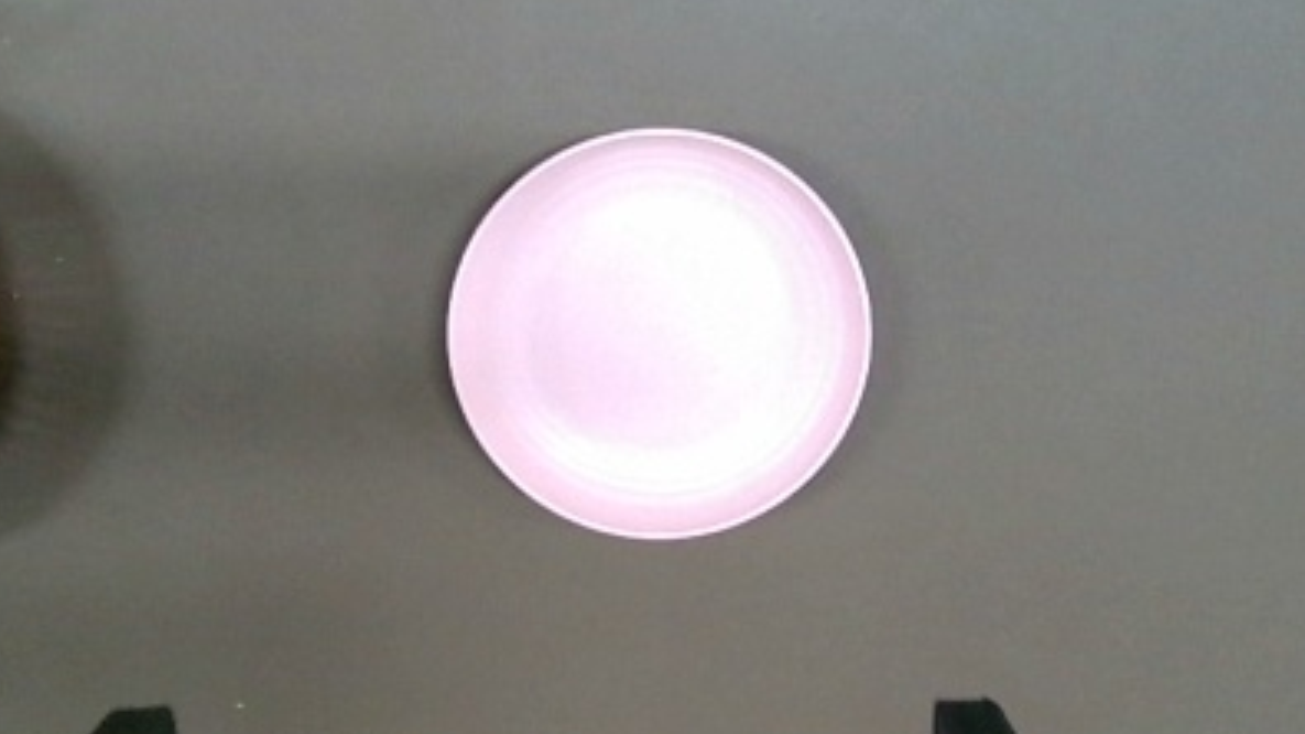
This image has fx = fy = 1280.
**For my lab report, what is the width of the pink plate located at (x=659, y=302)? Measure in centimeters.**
Around 19.4 centimeters, I'd say.

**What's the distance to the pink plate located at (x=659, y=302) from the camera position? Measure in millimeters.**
Roughly 599 millimeters.

